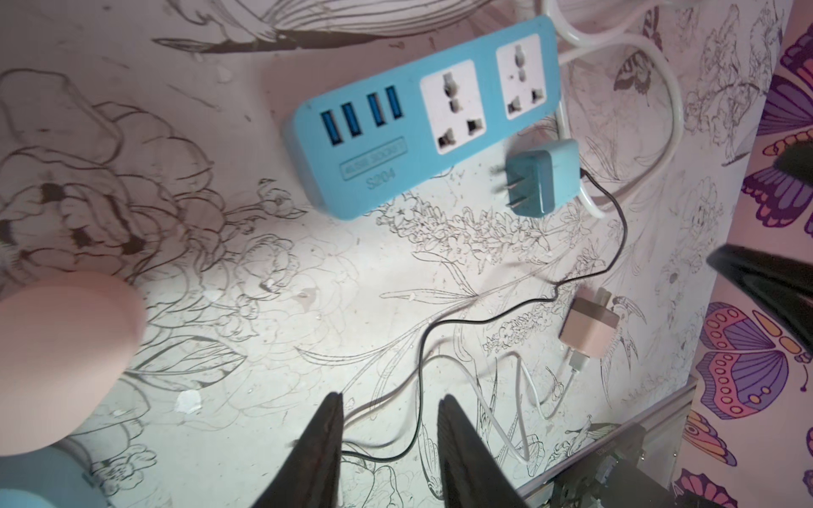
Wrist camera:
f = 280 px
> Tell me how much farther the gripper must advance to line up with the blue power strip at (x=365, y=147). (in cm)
6.7
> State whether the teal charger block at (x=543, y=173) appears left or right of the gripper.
right
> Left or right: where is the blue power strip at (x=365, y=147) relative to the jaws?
left
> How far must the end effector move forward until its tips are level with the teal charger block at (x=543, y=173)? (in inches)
4.9
